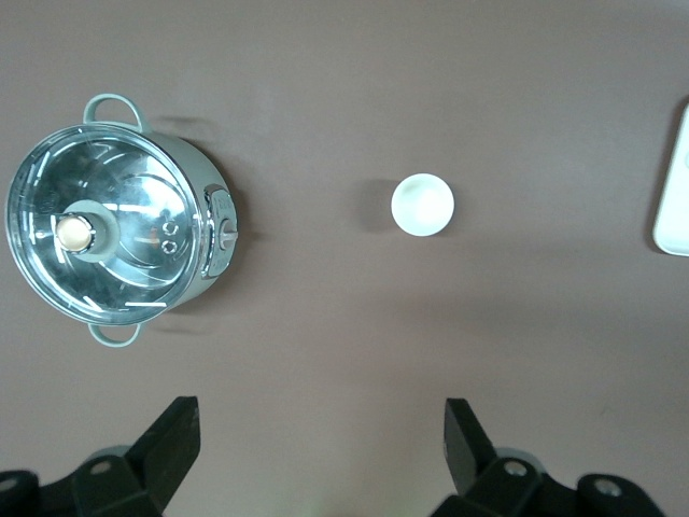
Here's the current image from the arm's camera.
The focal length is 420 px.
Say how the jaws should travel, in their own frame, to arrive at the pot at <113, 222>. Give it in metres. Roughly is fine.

Left 0.25 m, up 0.08 m, forward 0.30 m.

